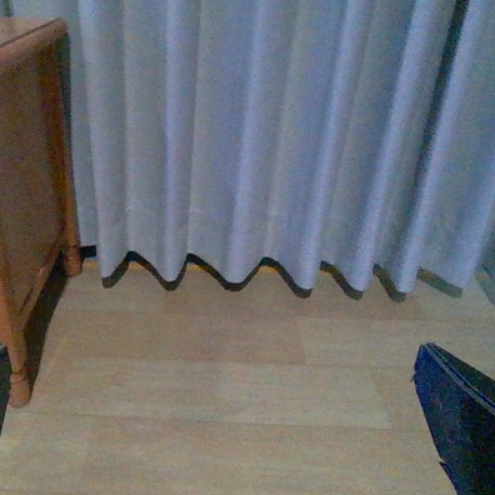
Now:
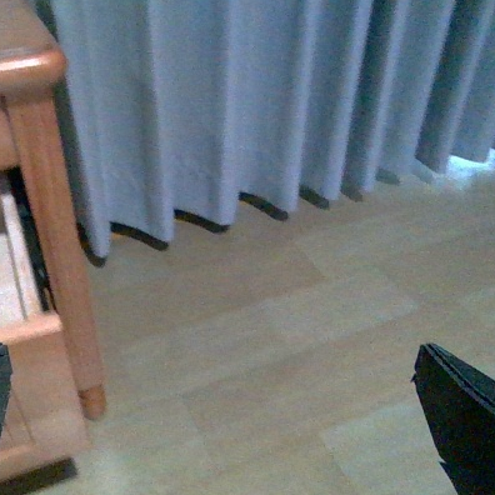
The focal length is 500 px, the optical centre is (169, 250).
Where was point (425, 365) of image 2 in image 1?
on the gripper
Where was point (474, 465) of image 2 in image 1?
on the gripper
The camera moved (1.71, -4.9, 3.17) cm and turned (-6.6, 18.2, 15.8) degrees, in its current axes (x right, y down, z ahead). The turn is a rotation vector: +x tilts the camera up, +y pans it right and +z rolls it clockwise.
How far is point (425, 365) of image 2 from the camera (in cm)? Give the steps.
Match in image 1: it moves with the camera, so can't triangulate
Estimated depth ≈ 9.8 cm
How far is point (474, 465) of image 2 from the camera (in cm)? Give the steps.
Match in image 1: it moves with the camera, so can't triangulate
Estimated depth ≈ 8.4 cm
